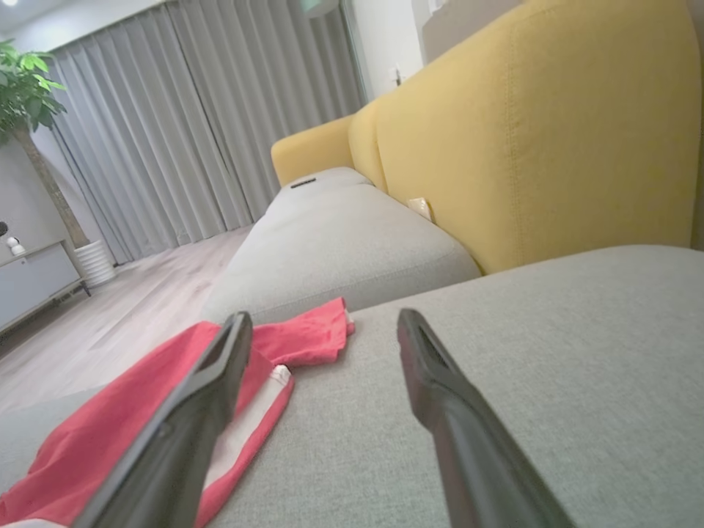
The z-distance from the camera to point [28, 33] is 3013 mm.
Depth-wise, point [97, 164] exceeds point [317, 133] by 643 mm.
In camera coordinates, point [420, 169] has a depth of 984 mm.
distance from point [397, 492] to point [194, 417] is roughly 175 mm
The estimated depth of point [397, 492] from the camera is 199 mm.
